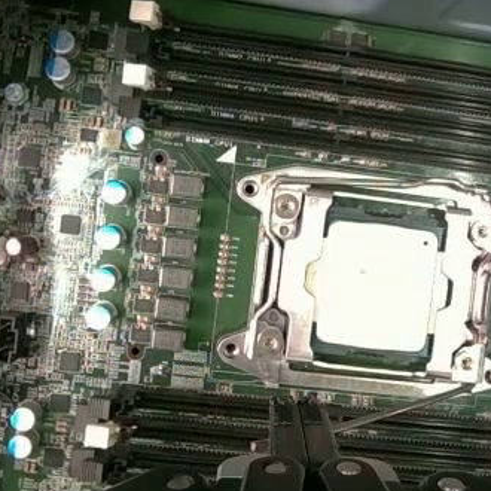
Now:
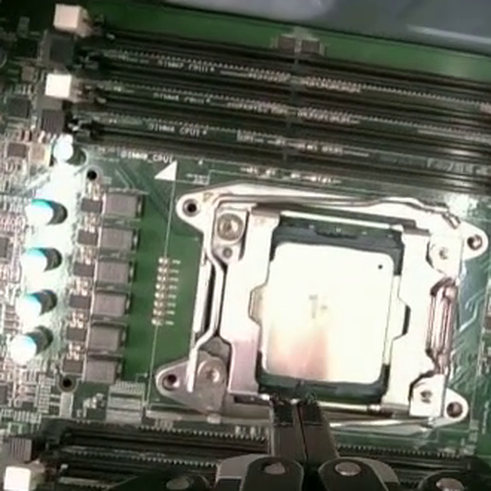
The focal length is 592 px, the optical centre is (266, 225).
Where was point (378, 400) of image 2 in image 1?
[423, 368]
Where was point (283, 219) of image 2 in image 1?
[335, 199]
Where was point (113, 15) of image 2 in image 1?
[178, 10]
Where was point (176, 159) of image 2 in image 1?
[236, 144]
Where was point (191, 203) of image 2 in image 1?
[249, 184]
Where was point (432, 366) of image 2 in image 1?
[471, 336]
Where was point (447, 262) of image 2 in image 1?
[485, 240]
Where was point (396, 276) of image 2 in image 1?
[440, 252]
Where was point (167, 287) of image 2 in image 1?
[227, 262]
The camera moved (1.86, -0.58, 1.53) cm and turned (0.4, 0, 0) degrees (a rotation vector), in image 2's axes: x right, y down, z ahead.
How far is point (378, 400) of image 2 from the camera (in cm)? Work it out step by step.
Match in image 1: (423, 368)
Lens distortion: small
Corrected for the turn = (423, 368) rotated by (-0.4, 0, 0) degrees = (423, 372)
Parallax in x = 423 - 378 = 45 px
Pixels from centre = 423 - 266 = 157 px
Depth = (focal length * move right - pixels from centre * move ahead) / parallax = (592 * 1.86 - 157 * 1.53) / 45 = (1101.12 - 240.21) / 45 = 860.91 / 45 = 19.1 cm
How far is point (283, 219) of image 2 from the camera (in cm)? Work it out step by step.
Match in image 1: (335, 199)
Lens distortion: small
Corrected for the turn = (335, 199) rotated by (-0.4, 0, 0) degrees = (335, 203)
Parallax in x = 335 - 283 = 52 px
Pixels from centre = 335 - 266 = 69 px
Depth = (focal length * move right - pixels from centre * move ahead) / parallax = (592 * 1.86 - 69 * 1.53) / 52 = (1101.12 - 105.57) / 52 = 995.55 / 52 = 19.1 cm
